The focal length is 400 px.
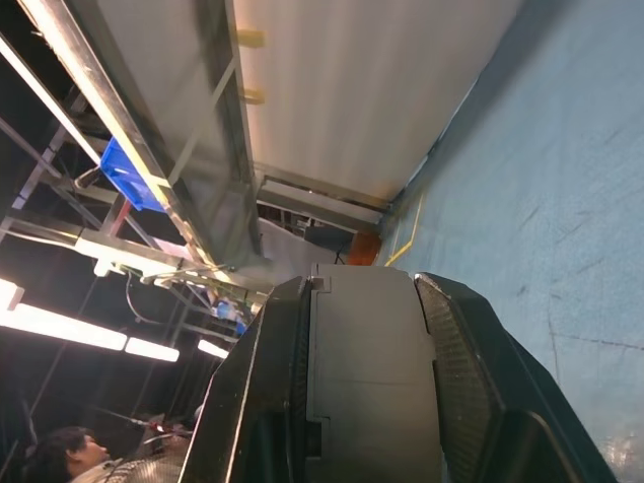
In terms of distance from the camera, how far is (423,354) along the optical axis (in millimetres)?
79

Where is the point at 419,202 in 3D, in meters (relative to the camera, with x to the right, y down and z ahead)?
(0.198, -0.079, 0.814)

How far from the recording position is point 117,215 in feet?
3.318

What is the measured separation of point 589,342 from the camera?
0.733 ft

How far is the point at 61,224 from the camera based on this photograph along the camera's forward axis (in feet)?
3.227

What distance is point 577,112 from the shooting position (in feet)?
1.038

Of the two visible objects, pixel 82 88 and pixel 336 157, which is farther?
pixel 336 157

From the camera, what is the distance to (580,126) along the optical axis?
0.304 meters

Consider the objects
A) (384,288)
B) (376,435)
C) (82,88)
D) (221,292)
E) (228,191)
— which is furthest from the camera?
(221,292)

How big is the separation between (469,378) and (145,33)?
0.480m

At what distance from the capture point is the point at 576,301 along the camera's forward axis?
0.245m

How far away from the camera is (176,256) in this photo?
1.036 meters

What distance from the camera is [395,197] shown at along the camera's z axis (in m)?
1.065

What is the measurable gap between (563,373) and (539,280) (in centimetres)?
7.8

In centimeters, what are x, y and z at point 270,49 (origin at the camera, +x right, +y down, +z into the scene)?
(-9.7, -36.0, 74.6)

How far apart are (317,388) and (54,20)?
38.6 cm

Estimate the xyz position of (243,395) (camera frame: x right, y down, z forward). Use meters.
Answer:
(-0.012, 0.024, 0.061)

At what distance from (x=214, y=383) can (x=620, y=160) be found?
283mm

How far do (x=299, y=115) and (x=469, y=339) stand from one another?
2.843ft

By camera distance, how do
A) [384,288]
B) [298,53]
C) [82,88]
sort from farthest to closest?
1. [298,53]
2. [82,88]
3. [384,288]

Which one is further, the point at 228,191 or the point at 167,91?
the point at 228,191

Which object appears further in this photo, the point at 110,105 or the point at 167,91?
the point at 167,91

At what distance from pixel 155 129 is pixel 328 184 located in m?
0.626
